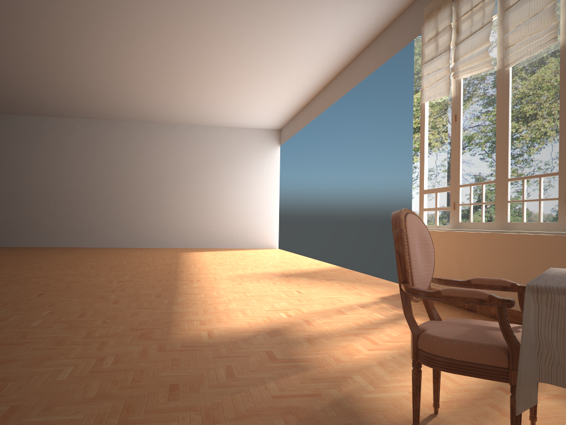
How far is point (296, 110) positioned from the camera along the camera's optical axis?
44.7ft

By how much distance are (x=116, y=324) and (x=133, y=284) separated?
2592 millimetres

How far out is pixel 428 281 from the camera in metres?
2.19

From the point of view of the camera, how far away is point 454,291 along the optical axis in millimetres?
1815

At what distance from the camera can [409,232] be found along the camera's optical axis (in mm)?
2051

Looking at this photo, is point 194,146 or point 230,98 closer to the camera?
point 230,98

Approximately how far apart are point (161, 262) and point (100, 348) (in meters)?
7.17

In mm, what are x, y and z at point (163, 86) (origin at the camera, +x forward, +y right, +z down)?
(11459, -2785, -3079)

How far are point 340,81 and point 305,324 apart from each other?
7.05 meters

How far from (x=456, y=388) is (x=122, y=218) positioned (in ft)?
46.7

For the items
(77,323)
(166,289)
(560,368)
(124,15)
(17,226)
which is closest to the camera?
(560,368)

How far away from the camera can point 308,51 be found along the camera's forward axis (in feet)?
29.4

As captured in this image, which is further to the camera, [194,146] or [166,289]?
[194,146]

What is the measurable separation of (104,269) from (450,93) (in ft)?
20.6

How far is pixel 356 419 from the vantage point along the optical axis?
2.15 m

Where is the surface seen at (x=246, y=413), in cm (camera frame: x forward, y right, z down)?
(220, -16, 87)

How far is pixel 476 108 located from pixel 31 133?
1386 centimetres

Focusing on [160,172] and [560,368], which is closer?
[560,368]

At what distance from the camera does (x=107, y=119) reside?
15260mm

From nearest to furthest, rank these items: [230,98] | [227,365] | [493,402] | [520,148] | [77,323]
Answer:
[493,402]
[227,365]
[77,323]
[520,148]
[230,98]

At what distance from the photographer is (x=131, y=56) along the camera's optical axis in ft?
30.8

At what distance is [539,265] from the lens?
3989 millimetres

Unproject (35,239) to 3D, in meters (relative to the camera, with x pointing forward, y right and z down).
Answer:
(14.97, -7.55, 0.64)
